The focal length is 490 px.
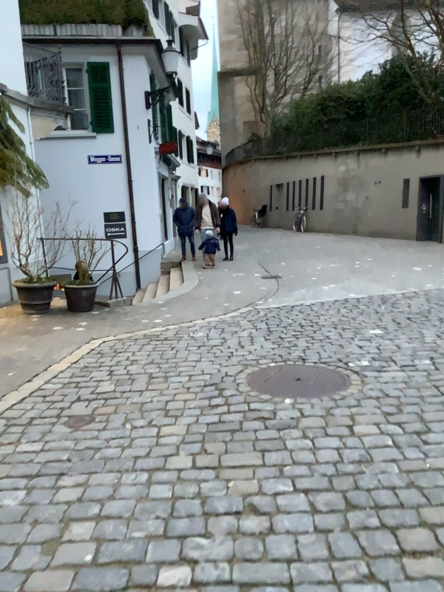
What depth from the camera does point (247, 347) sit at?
4.60 meters

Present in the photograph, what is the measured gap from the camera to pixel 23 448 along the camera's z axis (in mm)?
2738

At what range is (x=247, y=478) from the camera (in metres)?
2.32

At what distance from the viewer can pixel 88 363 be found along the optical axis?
14.2 ft

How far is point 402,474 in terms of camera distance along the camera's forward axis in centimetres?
228

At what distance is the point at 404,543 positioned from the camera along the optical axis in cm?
184

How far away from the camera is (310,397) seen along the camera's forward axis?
10.7 ft

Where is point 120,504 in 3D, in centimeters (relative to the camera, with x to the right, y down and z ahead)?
(-45, 95, 217)

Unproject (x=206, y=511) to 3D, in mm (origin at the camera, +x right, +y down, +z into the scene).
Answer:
(-65, 948, 2088)

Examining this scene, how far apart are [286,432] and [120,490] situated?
38.9 inches

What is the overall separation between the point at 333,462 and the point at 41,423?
5.94 ft

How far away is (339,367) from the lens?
12.6ft

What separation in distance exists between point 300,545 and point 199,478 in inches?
25.4

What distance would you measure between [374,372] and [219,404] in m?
1.26

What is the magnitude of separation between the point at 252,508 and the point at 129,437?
990 mm

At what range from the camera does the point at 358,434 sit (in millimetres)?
2693

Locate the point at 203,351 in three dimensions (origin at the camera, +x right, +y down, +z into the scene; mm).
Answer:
(-163, 577, 4539)
